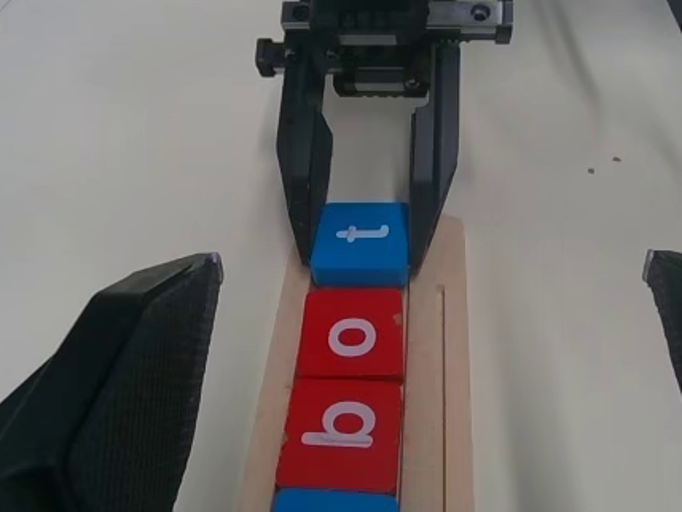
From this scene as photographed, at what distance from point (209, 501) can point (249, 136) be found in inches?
6.24

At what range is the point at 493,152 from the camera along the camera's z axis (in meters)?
0.252

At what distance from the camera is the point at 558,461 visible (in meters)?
0.169

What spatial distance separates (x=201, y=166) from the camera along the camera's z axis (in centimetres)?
27.2

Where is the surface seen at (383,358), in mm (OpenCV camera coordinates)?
(12, 30, 184)

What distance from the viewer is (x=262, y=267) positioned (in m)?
0.230

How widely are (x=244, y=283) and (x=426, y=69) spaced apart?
100 mm

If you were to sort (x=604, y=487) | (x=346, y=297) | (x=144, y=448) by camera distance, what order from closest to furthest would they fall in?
(x=144, y=448) → (x=604, y=487) → (x=346, y=297)

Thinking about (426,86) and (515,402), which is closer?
(515,402)

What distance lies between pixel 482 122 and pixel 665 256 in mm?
180

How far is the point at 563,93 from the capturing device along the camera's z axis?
27.3 centimetres

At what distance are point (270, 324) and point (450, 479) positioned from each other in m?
0.079

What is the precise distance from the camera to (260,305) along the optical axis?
21.9 cm

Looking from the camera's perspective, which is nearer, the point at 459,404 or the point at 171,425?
the point at 171,425

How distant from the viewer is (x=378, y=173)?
25.3cm

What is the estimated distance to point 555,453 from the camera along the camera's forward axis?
0.560ft

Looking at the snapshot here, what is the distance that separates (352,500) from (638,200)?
15.1 cm

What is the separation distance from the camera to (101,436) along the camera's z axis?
6.6 centimetres

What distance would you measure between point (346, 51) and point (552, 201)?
0.094 metres

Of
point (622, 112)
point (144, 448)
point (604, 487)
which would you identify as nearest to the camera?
point (144, 448)

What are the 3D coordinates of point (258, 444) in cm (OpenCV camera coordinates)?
(-2.3, 5.3, 18.1)

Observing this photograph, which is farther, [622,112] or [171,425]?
[622,112]

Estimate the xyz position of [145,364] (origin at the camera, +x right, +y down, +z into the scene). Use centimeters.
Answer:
(-2.3, 1.3, 7.6)
